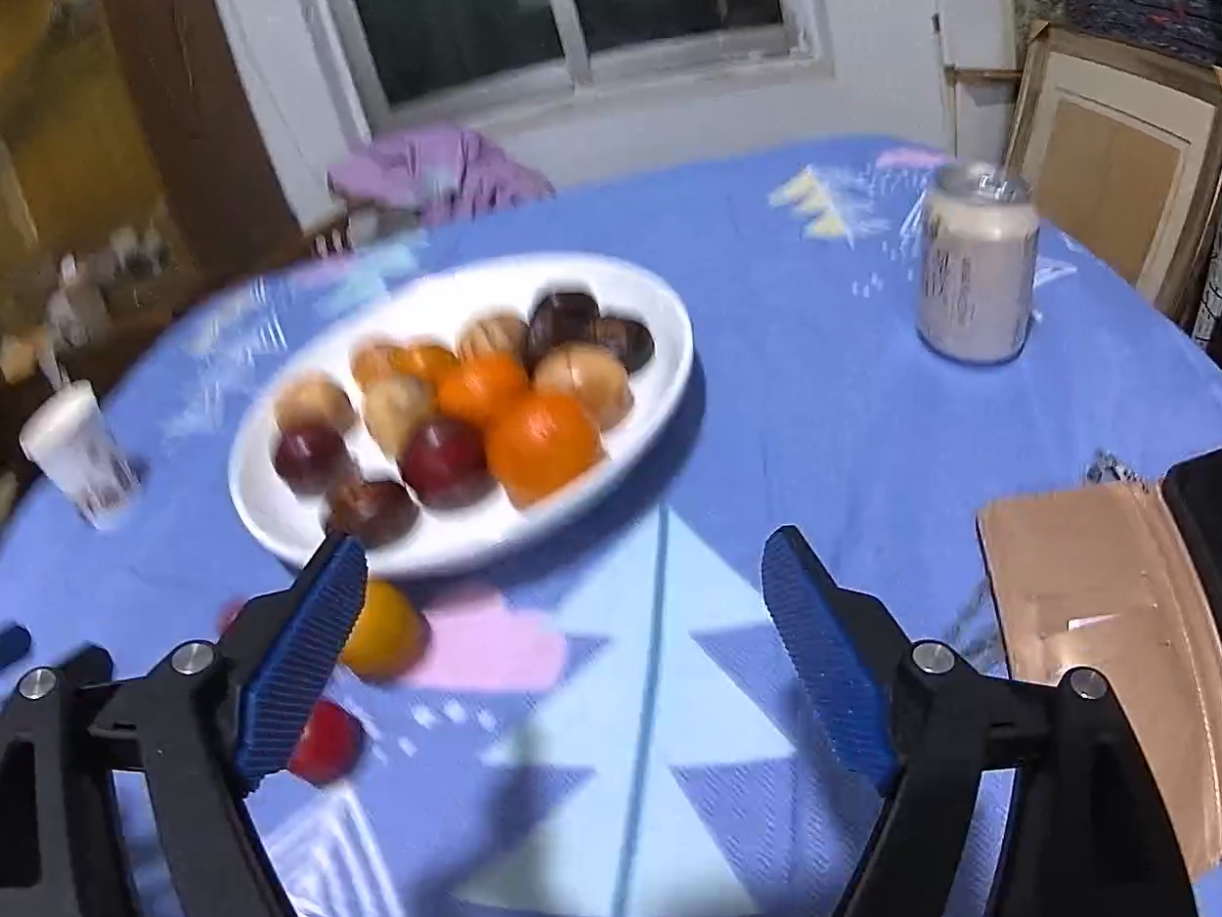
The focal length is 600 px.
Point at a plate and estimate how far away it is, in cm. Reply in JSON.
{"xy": [441, 303], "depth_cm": 40.2}
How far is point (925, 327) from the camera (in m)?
0.275
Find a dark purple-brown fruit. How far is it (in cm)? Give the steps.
Location: (441, 461)
Edges: (434, 417), (452, 508)
Size in the image = sqrt((452 - 434)^2 + (508 - 417)^2) = 93 px
True size ≈ 4.0 cm
Distance = focal length * true size / size in the image = 600 * 4.0 / 93 = 25.8 cm
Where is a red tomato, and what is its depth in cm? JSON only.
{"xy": [327, 749], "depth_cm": 16.3}
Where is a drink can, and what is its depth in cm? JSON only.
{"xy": [979, 214], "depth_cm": 21.8}
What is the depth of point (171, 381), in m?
0.501
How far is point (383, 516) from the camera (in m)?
0.240
